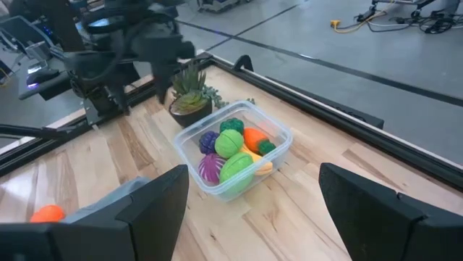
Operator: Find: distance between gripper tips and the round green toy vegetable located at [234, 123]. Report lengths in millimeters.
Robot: 349
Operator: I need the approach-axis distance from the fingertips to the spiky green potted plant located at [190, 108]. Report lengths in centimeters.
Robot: 39.8
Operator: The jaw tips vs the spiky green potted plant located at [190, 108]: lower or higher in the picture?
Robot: lower
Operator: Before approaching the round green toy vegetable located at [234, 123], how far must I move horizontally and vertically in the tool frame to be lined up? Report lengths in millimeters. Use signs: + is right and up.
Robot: (-8, -90)
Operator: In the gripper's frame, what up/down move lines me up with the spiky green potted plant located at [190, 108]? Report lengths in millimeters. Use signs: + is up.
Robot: -76
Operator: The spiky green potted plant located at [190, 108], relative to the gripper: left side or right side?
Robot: left
